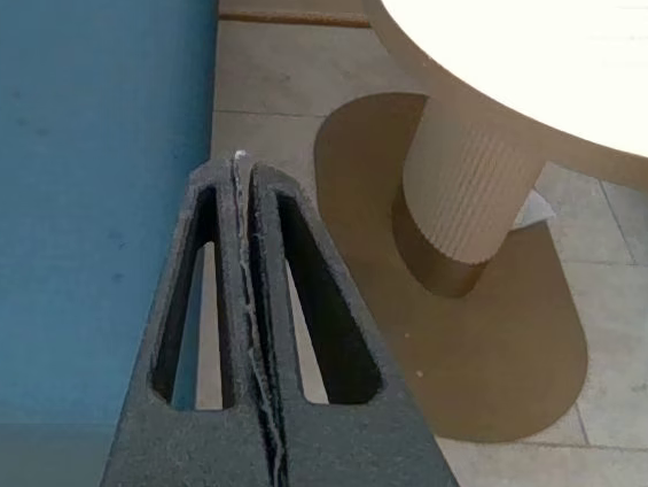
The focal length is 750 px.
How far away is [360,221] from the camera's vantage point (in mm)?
1263

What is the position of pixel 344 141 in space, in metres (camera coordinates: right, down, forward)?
(0.031, -0.185, 1.378)

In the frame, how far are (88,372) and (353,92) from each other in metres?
1.017

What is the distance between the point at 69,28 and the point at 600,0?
59.9 centimetres

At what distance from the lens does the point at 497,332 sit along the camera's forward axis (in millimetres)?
1173

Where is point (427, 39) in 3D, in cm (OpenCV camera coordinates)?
(5.2, -10.7, 40.7)

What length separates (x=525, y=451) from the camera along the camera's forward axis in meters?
1.052

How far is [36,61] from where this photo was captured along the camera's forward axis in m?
0.791

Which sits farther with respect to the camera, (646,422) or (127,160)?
(646,422)

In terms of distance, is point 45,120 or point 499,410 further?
point 499,410

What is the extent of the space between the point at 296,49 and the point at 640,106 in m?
1.193

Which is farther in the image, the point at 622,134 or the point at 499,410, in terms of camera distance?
the point at 499,410

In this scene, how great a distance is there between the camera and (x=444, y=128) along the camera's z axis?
1026mm

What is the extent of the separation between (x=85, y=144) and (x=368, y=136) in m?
0.752

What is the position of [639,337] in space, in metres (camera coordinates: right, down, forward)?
(0.442, 0.133, 1.193)

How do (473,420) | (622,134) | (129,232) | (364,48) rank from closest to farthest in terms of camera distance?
(622,134) → (129,232) → (473,420) → (364,48)

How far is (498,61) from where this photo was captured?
1.341ft

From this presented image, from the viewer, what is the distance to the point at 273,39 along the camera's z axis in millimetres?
1551

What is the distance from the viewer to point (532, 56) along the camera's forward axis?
41.9 cm

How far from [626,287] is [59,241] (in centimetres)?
91.9

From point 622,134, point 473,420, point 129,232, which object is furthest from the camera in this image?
point 473,420

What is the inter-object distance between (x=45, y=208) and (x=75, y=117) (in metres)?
0.128

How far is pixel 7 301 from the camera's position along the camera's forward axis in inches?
23.34
